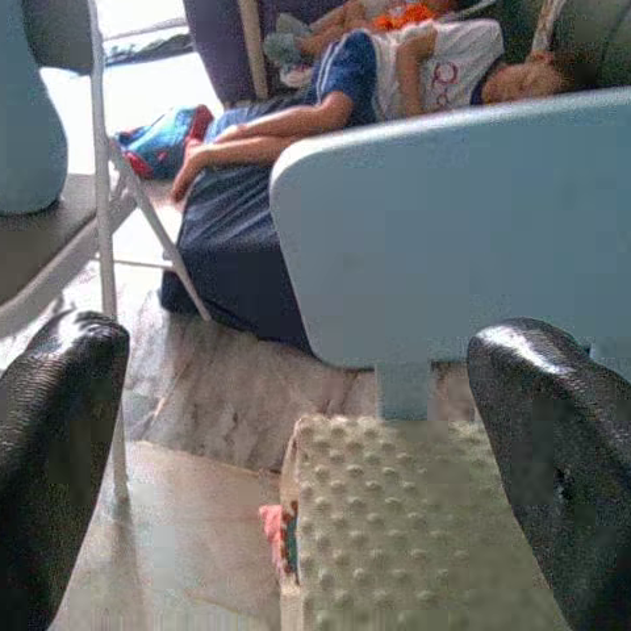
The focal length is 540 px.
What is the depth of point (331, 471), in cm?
41.5
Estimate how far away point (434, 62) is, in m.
1.049
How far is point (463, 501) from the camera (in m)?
0.382
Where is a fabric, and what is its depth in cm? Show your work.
Location: (345, 69)
Endpoints: (313, 78), (375, 78)
Size in pixels = 375 - 313 = 62 px
Actual size ≈ 12.5 cm
Distance = focal length × actual size / size in pixels = 540 × 12.5 / 62 = 108.9 cm
